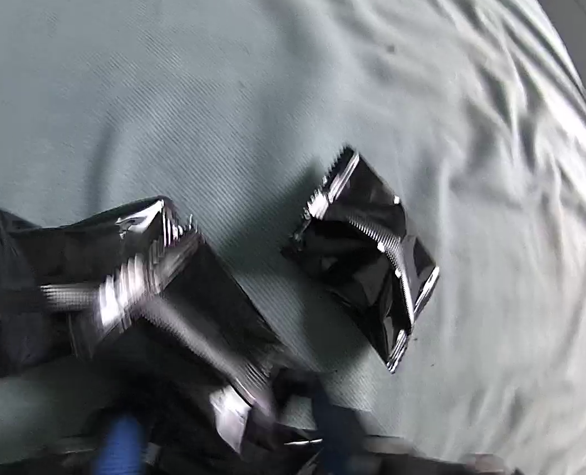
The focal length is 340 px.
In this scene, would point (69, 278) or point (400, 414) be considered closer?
point (69, 278)

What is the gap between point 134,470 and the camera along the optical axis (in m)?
0.06

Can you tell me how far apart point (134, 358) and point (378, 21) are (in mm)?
205

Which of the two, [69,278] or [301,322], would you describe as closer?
[69,278]

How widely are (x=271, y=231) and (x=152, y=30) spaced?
0.10 meters

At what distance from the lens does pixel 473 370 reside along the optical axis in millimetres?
149

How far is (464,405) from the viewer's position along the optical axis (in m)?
0.14

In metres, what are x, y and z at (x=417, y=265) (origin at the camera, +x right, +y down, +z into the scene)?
(0.047, 0.009, 0.124)

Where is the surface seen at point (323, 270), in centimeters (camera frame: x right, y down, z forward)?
(1.0, 1.1, 11.7)

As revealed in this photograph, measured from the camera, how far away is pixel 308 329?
121mm

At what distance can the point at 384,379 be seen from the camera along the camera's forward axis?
13.0 centimetres

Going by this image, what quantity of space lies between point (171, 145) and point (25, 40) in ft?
0.31

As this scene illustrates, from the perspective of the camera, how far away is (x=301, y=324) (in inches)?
4.75

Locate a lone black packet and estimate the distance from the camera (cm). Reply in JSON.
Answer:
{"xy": [369, 265], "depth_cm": 11.4}

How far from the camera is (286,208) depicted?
0.412 feet

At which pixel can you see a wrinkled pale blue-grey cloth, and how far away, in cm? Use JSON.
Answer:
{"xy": [180, 76], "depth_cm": 12.1}

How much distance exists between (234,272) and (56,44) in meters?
0.13

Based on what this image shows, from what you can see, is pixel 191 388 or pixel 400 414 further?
pixel 400 414

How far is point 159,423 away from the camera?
0.08 meters
